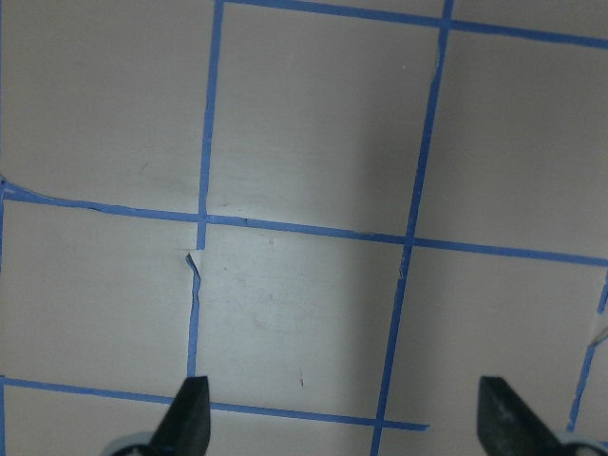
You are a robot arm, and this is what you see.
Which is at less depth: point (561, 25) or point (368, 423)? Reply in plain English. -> Point (561, 25) sits closer.
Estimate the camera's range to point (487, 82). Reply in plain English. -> Depth: 47.7 cm.
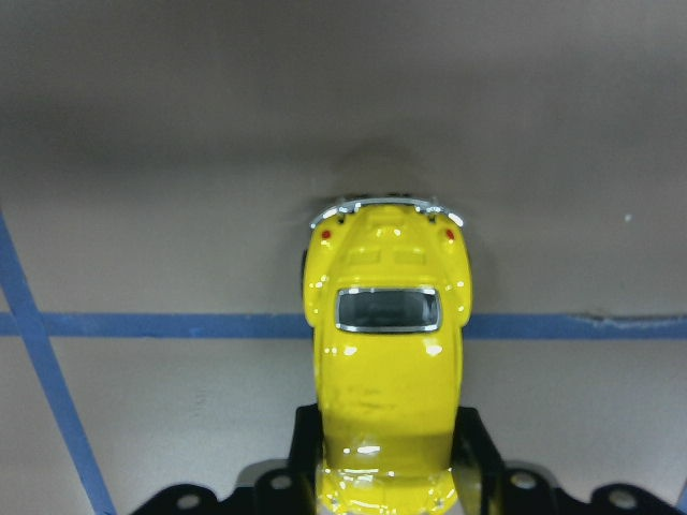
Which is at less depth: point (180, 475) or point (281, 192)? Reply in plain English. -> Point (281, 192) sits closer.
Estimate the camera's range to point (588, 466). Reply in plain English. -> Depth: 18.9 cm.
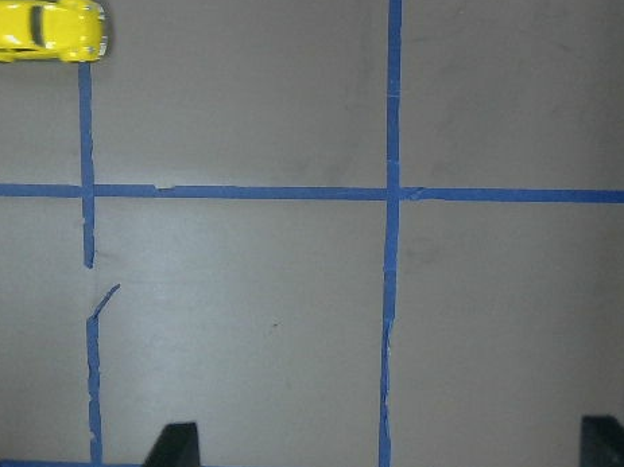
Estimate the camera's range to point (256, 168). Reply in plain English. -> Depth: 50.3 cm.
